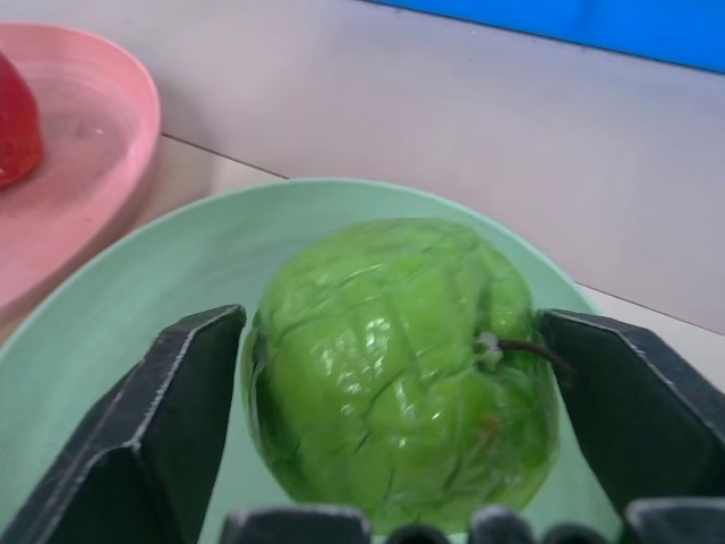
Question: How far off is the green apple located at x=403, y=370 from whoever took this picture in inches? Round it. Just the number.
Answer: 3

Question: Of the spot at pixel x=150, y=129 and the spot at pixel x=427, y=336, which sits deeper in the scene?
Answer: spot at pixel x=150, y=129

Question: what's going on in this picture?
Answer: a gripper with dark jaws is around a shiny green apple-like fruit over a pale green plate, with a red object on a pink plate off to the left.

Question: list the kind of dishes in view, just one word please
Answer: plates

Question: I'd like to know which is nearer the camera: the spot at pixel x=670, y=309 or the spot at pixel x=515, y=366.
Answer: spot at pixel x=515, y=366

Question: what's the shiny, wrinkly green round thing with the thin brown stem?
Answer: it looks like a green apple, maybe a fake one.

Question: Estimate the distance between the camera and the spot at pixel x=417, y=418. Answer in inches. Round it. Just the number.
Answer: 3

